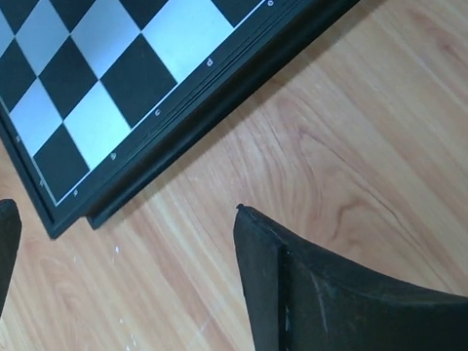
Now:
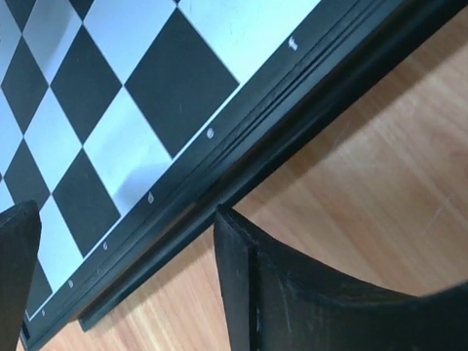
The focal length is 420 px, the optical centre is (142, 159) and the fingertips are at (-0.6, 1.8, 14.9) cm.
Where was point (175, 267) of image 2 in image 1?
[198, 150]
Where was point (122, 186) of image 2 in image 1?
[181, 57]
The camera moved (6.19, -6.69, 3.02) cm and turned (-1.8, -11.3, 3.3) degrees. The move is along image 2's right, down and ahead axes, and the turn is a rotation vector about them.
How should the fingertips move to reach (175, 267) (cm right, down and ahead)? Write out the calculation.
Match in image 1: (198, 150)
Lens distortion: small
With the camera's turn undone = (198, 150) rotated by (1.8, 11.3, -3.3) degrees = (285, 130)
Parallax in y = 130 - 267 = -137 px
Pixels from centre = 130 - 159 = -29 px
Depth = (focal length * move down - pixels from centre * move ahead) / parallax = (420 * (-6.69) - (-29) * 3.02) / (-137) = (-2809.8 - (-87.58)) / (-137) = -2722.22 / (-137) = 19.9 cm
Right of the camera = (x - centre x) * depth / focal length = (175 - 142) * 19.9 / 420 = 1.6 cm
Down from the camera = (y - centre y) * depth / focal length = (267 - 159) * 19.9 / 420 = 5.1 cm
From the fingertips = (right, down, depth) - fingertips = (1.6, 5.1, 19.9) - (-0.6, 1.8, 14.9) = (2.2, 3.3, 5.0) cm
If I closed now, would that point be between the fingertips? no
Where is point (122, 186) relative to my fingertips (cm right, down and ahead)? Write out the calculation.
Match in image 1: (181, 57)
Lens distortion: small
With the camera's turn undone = (181, 57) rotated by (1.8, 11.3, -3.3) degrees = (261, 34)
Parallax in y = 34 - 186 = -152 px
Pixels from centre = 34 - 159 = -125 px
Depth = (focal length * move down - pixels from centre * move ahead) / parallax = (420 * (-6.69) - (-125) * 3.02) / (-152) = (-2809.8 - (-377.5)) / (-152) = -2432.3 / (-152) = 16.0 cm
Right of the camera = (x - centre x) * depth / focal length = (122 - 142) * 16.0 / 420 = -0.8 cm
Down from the camera = (y - centre y) * depth / focal length = (186 - 159) * 16.0 / 420 = 1.0 cm
From the fingertips = (right, down, depth) - fingertips = (-0.8, 1.0, 16.0) - (-0.6, 1.8, 14.9) = (-0.2, -0.8, 1.1) cm
If I closed now, would that point be between the fingertips? maybe
